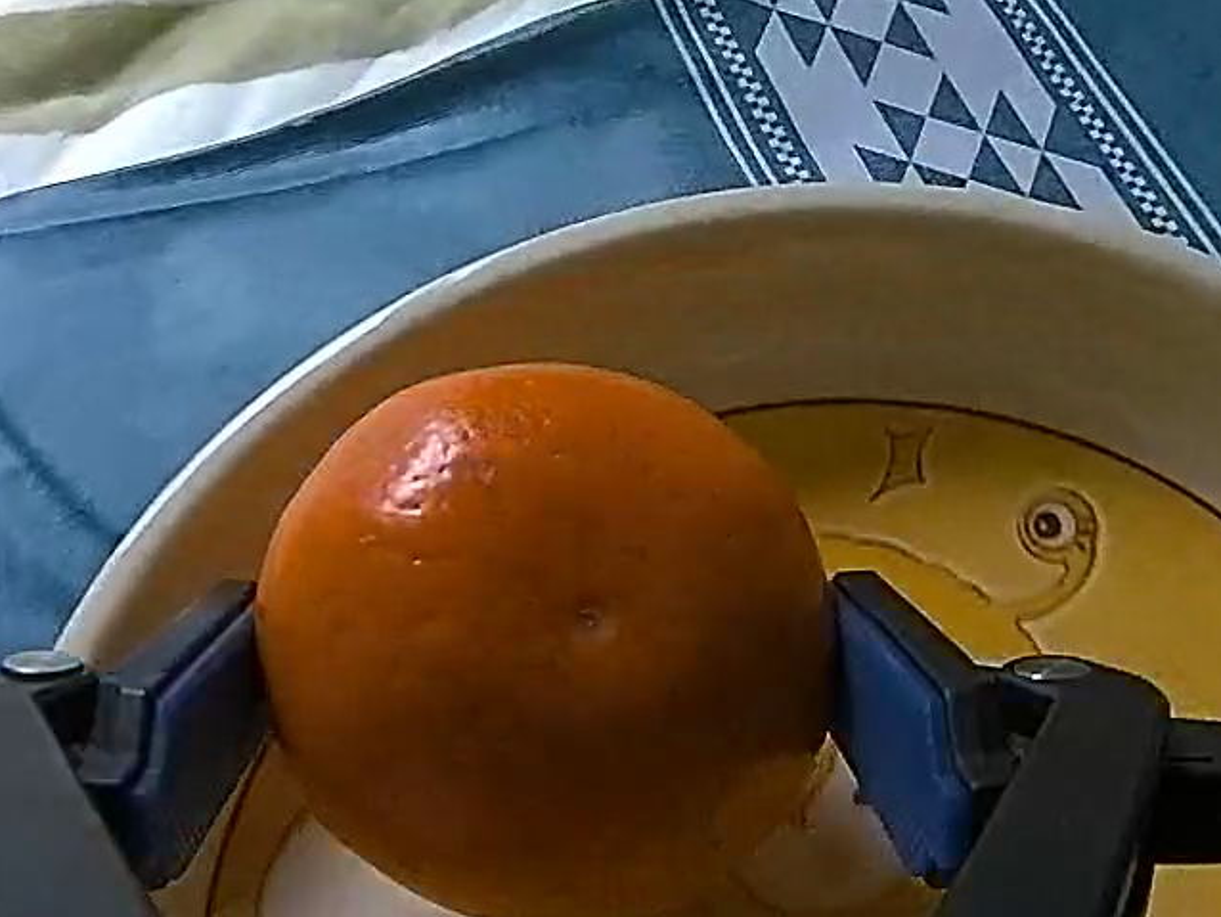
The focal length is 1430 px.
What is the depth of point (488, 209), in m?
0.26
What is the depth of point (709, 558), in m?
0.13
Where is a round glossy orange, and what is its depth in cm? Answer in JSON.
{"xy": [548, 644], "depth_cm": 12.1}
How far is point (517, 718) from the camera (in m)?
0.12
